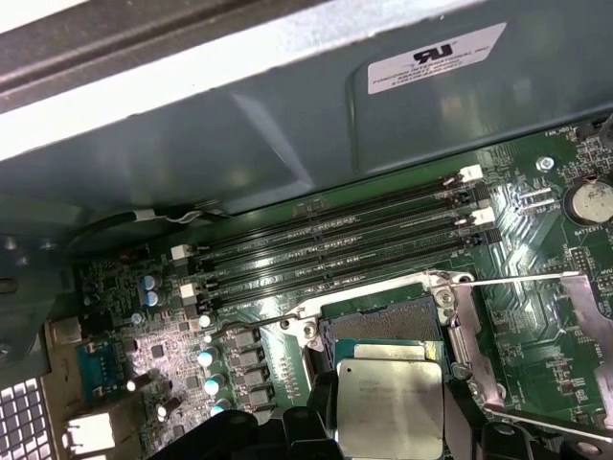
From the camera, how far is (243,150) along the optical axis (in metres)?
0.122

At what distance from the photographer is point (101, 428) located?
18.9cm

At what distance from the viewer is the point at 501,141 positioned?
18.8cm

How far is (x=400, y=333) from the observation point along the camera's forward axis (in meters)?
0.189

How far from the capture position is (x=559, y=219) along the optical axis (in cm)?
18.2

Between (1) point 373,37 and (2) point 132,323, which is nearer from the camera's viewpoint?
(1) point 373,37

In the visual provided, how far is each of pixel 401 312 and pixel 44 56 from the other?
0.172 m

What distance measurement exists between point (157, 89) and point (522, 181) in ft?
0.603

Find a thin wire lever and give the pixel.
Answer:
(517, 279)

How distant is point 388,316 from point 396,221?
0.158ft

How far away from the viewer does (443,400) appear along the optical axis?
0.140 m

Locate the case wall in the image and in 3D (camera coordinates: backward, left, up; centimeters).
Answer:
(286, 144), at (-12.4, 0.6, 3.0)

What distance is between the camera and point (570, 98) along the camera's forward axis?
0.492ft

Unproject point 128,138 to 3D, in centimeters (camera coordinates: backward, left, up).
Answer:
(-9.4, 4.4, 2.5)

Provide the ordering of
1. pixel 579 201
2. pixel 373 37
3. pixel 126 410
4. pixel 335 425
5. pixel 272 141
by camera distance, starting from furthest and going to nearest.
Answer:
pixel 126 410 → pixel 579 201 → pixel 335 425 → pixel 272 141 → pixel 373 37

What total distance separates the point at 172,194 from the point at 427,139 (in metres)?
0.109

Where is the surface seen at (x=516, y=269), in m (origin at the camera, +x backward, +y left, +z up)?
(-0.185, -0.104, -0.016)

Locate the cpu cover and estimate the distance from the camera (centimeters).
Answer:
(477, 360), 17.8 centimeters

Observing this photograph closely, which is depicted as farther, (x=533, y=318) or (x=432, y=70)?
(x=533, y=318)

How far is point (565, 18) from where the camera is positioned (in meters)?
0.083
